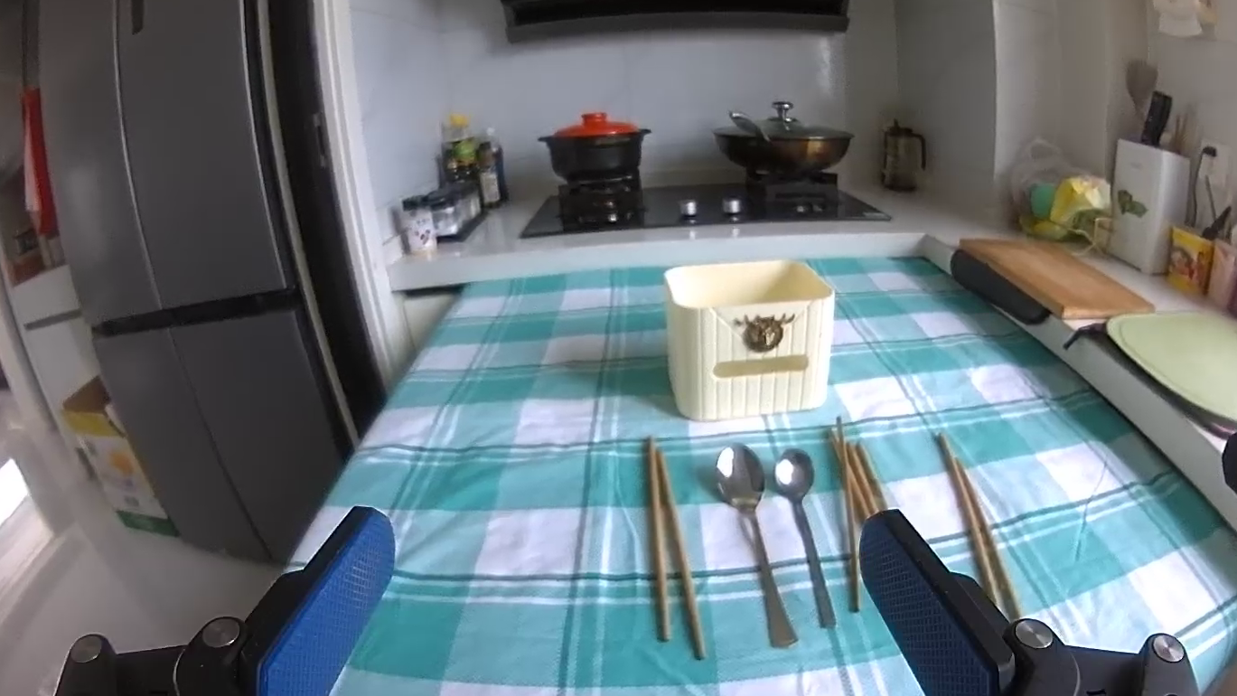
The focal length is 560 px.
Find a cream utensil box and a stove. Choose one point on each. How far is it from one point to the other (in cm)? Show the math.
Cream utensil box: at (751, 329), depth ≈ 52.0 cm
Stove: at (590, 206), depth ≈ 117.5 cm
Gap across the image ≈ 35.2 cm
Depth gap = 117.5 - 52.0 = 65.5 cm
Total distance = √(gap across the image² + depth gap²) = √(35.2² + 65.5²) = 74.4 cm
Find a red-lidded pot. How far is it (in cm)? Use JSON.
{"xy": [595, 149], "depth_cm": 112.5}
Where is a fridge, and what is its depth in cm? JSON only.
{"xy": [178, 198], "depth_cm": 85.5}
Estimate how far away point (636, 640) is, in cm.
33.7
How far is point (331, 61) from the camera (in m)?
0.755
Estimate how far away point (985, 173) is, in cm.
100.6
